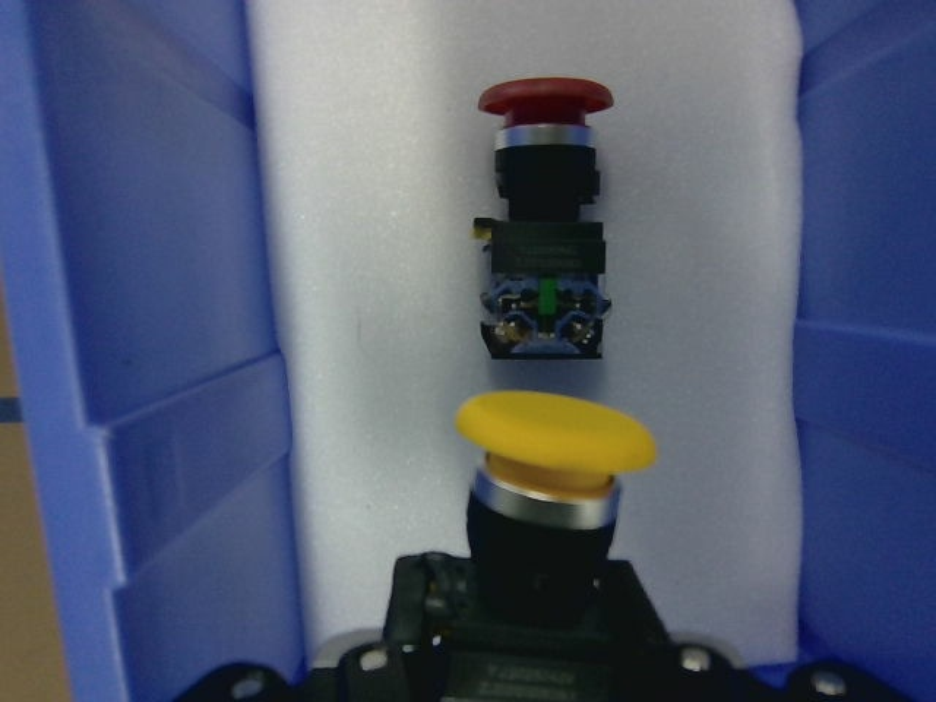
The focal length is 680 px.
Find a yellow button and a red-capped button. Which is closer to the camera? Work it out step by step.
Yellow button: pixel (553, 442), depth ≈ 13.4 cm
Red-capped button: pixel (531, 101), depth ≈ 18.6 cm
Comparison: 13.4 < 18.6
Closer to the camera: yellow button
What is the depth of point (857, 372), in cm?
19.0
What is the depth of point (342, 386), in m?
0.226
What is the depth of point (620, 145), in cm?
21.8
